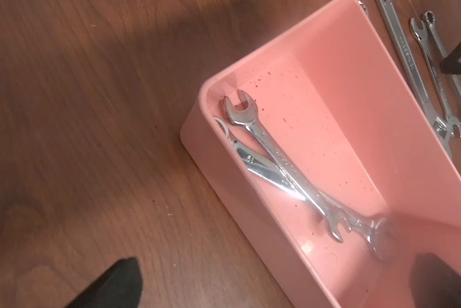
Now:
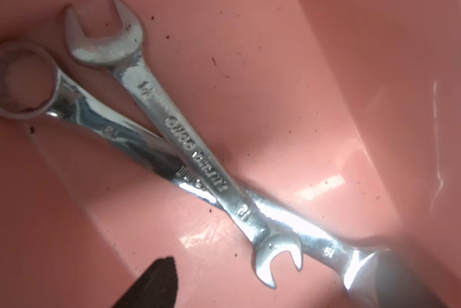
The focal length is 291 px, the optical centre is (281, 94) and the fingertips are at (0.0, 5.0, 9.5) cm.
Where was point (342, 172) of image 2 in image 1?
[352, 176]
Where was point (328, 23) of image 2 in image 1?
[333, 94]
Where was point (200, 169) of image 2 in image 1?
[292, 177]
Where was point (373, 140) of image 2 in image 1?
[363, 156]
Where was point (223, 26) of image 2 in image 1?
[286, 101]
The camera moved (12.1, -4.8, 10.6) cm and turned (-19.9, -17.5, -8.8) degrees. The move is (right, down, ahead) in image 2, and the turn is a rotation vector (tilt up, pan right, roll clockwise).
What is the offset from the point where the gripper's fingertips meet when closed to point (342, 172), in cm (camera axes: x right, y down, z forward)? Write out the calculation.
In image 1: (352, 176)
Lens distortion: small
Without the rotation = (352, 176) rotated by (19.9, 17.5, 8.8) degrees = (444, 94)
Parallax in x = 444 - 342 = 102 px
Pixels from centre = 444 - 281 = 163 px
Depth = (focal length × move right - pixels from centre × move ahead) / parallax = (291 × 12.1 - 163 × 10.6) / 102 = (3521.1 - 1727.8) / 102 = 1793.3 / 102 = 17.6 cm
Right of the camera ≈ 3.7 cm
Down from the camera ≈ 4.4 cm
From the fingertips = (right, down, depth) - fingertips = (3.7, 4.4, 17.6) - (0.0, 5.0, 9.5) = (3.7, -0.6, 8.1) cm
Between the fingers? no
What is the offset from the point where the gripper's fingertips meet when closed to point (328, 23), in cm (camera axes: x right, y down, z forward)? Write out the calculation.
In image 1: (333, 94)
Lens distortion: small
Without the rotation = (333, 94) rotated by (19.9, 17.5, 8.8) degrees = (449, 0)
Parallax in x = 449 - 328 = 121 px
Pixels from centre = 449 - 281 = 168 px
Depth = (focal length × move right - pixels from centre × move ahead) / parallax = (291 × 12.1 - 168 × 10.6) / 121 = (3521.1 - 1780.8) / 121 = 1740.3 / 121 = 14.4 cm
Right of the camera ≈ 2.3 cm
Down from the camera ≈ -3.3 cm
From the fingertips = (right, down, depth) - fingertips = (2.3, -3.3, 14.4) - (0.0, 5.0, 9.5) = (2.3, -8.3, 4.9) cm
Between the fingers? no
